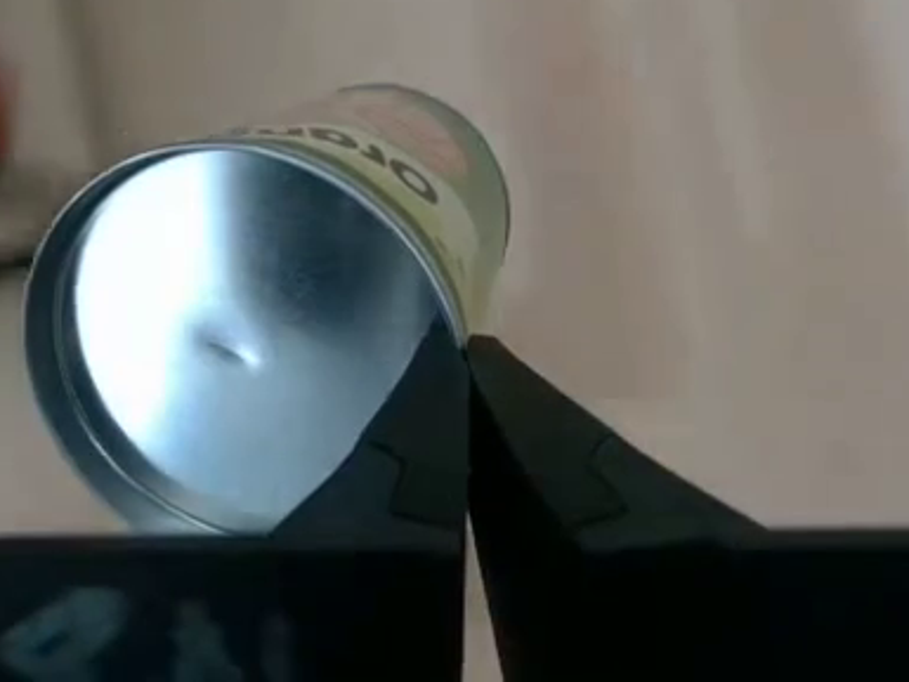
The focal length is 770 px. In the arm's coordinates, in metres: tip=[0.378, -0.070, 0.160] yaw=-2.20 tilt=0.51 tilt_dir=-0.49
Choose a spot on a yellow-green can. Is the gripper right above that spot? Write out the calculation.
Yellow-green can: pixel (256, 326)
Where the gripper would land: (458, 376)
Error right in the image ~ -0.032 m
Error up in the image ~ 0.009 m
Image right, in the arm's axes = (cos(yaw), sin(yaw)) = (cos(-2.20), sin(-2.20)) = (-0.589, -0.808)
Image up, in the arm's axes = (-sin(yaw), cos(yaw)) = (0.808, -0.589)
Move = error right * image right + error up * image up = -0.032 * (-0.589, -0.808) + 0.009 * (0.808, -0.589) = (0.026, 0.021) m
Target = tip + move = (0.378, -0.070) + (0.026, 0.021) = (0.404, -0.049) m
Distance to move = sqrt(0.026**2 + 0.021**2) = 0.033 m
Lined up (within 0.02 m)? 0.033 >= 0.02, so no
